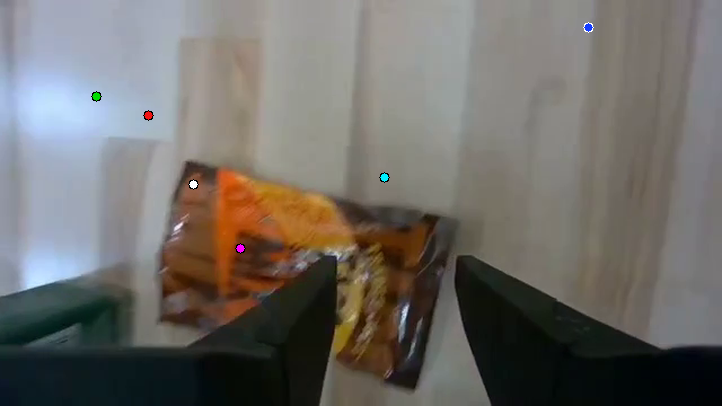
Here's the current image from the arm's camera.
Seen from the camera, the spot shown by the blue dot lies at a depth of 5.4 inches.
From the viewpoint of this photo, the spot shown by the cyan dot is 6.2 inches away.
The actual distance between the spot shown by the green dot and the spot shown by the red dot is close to 1.3 inches.
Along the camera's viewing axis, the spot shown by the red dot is 7.0 inches out.
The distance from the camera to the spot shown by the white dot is 6.4 inches.
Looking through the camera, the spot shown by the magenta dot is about 6.2 inches away.
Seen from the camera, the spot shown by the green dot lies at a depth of 7.2 inches.
